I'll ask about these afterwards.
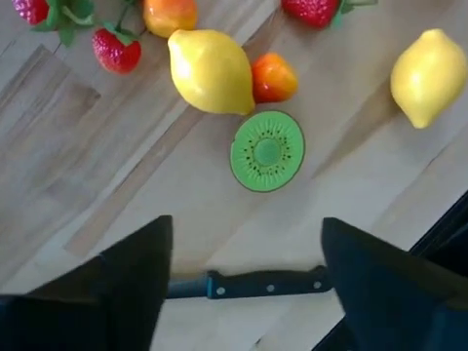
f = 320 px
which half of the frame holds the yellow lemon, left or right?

Right

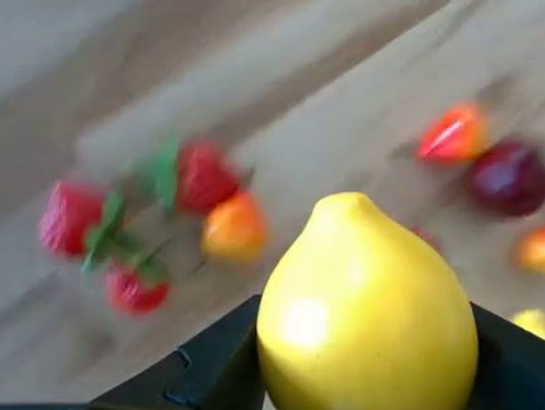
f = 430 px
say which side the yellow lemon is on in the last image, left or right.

Right

